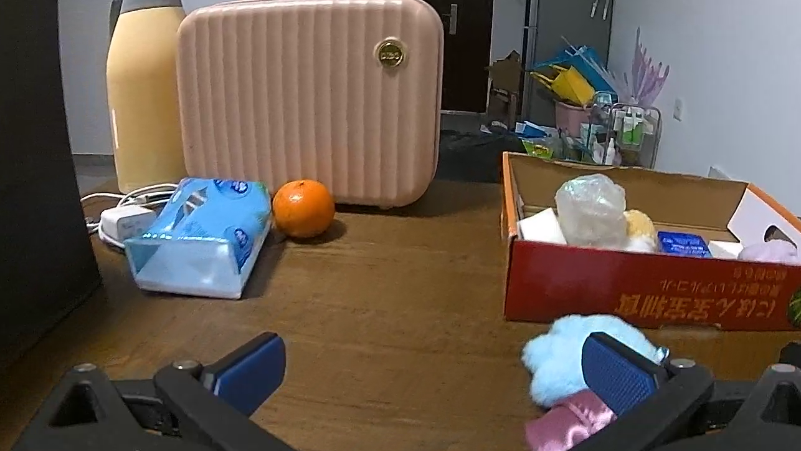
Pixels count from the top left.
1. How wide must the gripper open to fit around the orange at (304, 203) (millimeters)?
About 61 millimeters.
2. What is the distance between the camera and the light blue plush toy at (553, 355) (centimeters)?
27.2 centimeters, roughly.
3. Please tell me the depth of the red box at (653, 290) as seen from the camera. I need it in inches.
About 12.7 inches.
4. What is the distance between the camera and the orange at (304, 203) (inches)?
About 17.3 inches from the camera.
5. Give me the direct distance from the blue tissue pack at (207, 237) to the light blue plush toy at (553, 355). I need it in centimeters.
It comes to 26.6 centimeters.
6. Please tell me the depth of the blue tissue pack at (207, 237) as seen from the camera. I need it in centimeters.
33.3 centimeters, roughly.
